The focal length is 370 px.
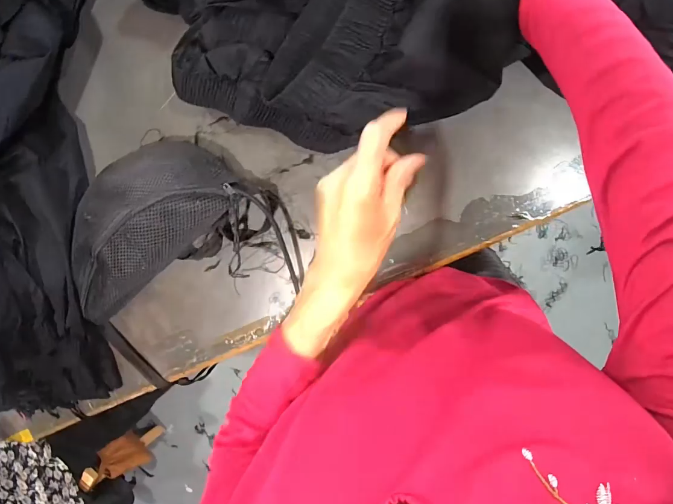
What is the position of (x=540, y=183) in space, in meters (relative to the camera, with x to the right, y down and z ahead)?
(0.231, -0.085, 0.375)

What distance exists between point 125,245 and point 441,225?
0.34m

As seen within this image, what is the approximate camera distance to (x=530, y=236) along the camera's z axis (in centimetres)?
110.5

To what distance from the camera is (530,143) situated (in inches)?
14.69

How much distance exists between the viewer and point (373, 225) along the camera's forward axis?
0.833 ft

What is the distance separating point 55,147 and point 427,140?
472 mm

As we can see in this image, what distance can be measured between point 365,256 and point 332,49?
6.42 inches

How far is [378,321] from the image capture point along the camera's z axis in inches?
13.31

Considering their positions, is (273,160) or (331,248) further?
(273,160)

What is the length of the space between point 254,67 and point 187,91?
89 millimetres

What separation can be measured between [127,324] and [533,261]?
3.795 ft

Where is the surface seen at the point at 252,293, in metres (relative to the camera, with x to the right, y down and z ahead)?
(-0.097, 0.047, 0.419)

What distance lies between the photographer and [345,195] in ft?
0.79

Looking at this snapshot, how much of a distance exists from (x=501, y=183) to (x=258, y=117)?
0.874ft

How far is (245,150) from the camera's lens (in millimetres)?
397

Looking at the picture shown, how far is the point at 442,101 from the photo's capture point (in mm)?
290

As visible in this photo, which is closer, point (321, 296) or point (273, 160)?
point (321, 296)

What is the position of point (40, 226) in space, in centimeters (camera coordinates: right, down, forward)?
(-35.6, -4.6, 34.5)

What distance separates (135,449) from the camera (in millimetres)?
1110

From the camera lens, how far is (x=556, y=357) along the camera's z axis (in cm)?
19.4
